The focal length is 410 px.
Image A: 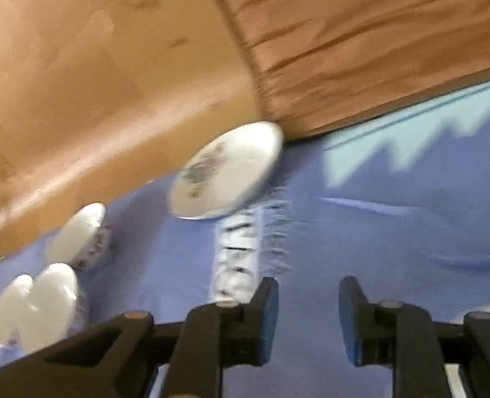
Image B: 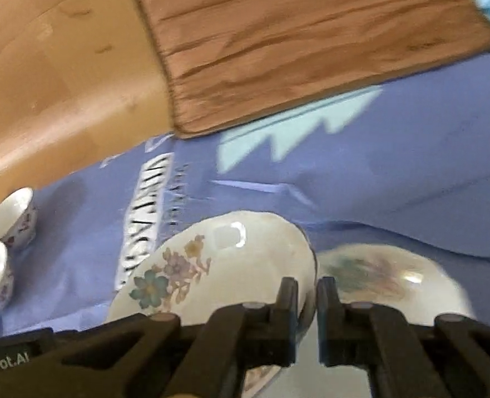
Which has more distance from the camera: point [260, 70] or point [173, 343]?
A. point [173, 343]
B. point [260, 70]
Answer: B.
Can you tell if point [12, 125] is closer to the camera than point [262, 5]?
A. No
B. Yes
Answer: A.
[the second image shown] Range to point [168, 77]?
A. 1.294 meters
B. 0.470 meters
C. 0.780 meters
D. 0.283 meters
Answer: B.
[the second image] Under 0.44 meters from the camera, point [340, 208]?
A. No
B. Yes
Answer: B.
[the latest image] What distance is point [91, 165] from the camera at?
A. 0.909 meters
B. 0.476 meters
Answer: B.
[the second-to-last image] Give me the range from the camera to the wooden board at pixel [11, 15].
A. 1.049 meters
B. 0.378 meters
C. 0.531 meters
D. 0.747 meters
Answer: B.
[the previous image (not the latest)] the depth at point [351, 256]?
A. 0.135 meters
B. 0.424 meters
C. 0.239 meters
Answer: C.
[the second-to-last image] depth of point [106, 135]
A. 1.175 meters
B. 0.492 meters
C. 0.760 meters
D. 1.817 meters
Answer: B.
